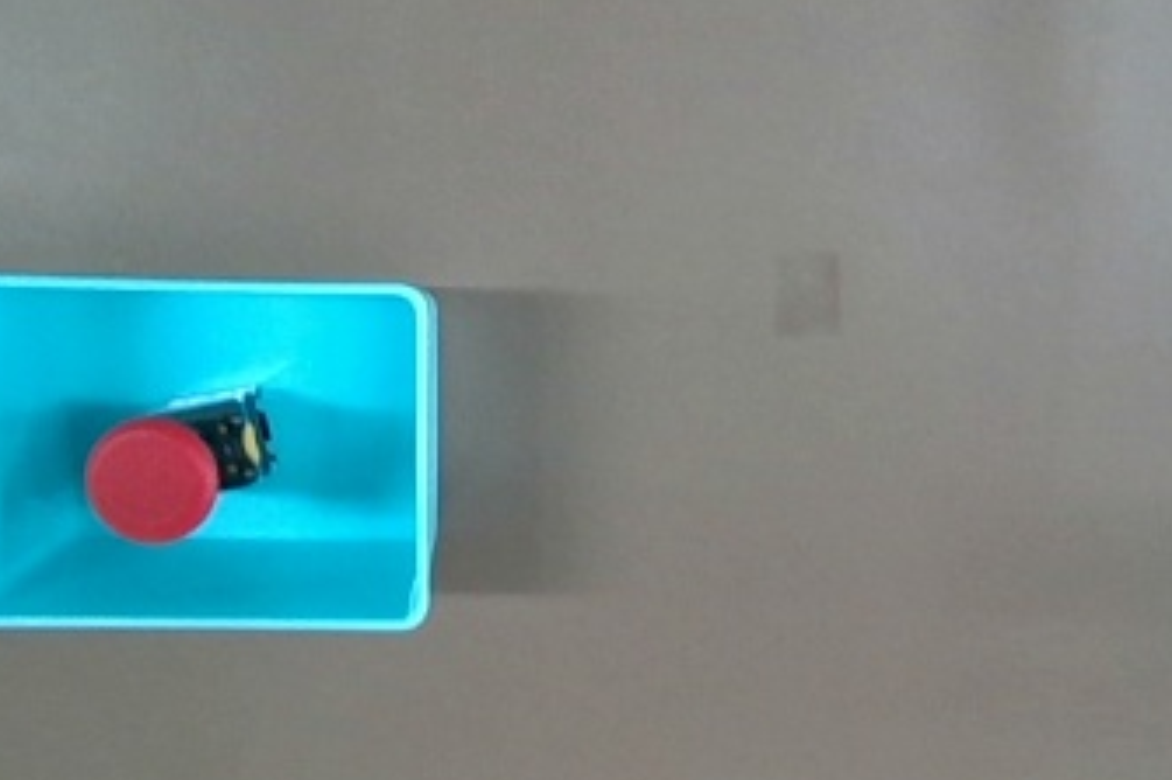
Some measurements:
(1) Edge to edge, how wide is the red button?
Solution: 0.038 m.
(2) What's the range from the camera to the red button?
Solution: 0.410 m.
